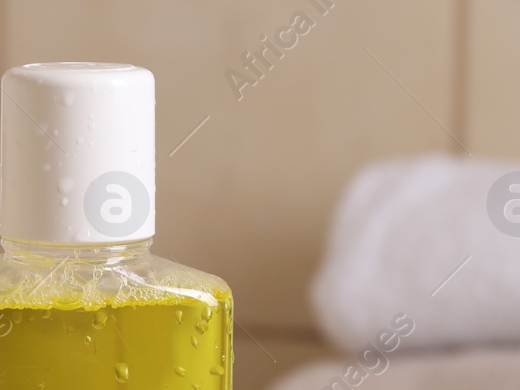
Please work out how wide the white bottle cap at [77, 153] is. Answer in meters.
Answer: 0.031 meters
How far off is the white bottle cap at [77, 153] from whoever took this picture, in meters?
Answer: 0.625 meters
